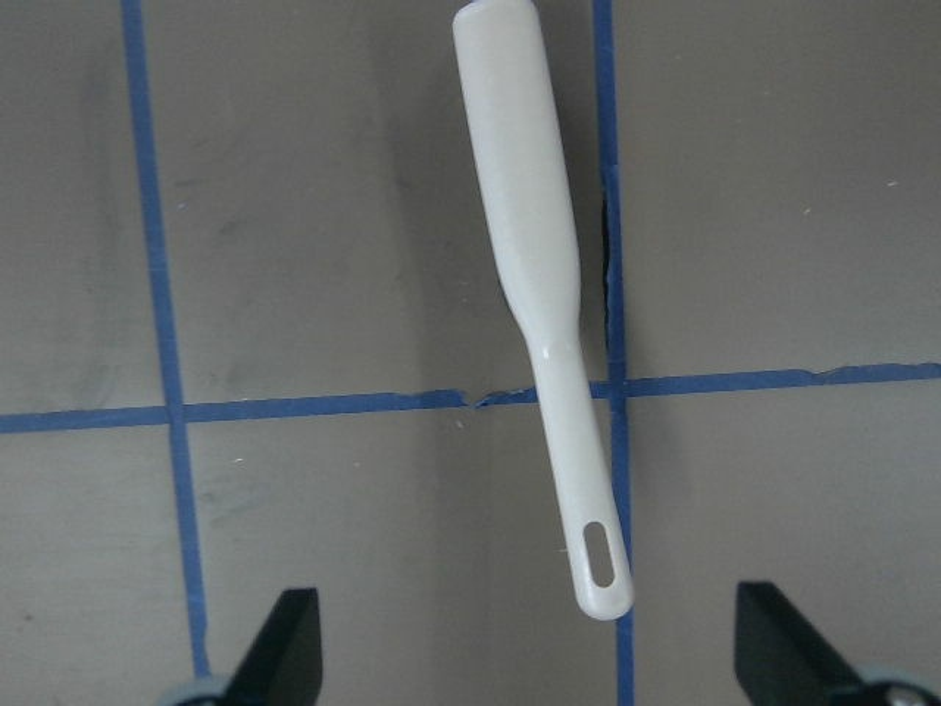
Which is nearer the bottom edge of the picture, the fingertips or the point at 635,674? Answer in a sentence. The point at 635,674 is closer to the bottom edge than the fingertips.
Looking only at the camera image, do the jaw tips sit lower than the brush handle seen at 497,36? Yes.
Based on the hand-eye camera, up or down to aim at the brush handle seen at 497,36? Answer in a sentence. Judging by the wrist camera, the tool tip reaches alignment with the brush handle seen at 497,36 by moving up.
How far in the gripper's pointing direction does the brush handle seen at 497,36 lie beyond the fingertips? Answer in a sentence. The approach depth from the fingertips to the brush handle seen at 497,36 is about 15 centimetres.
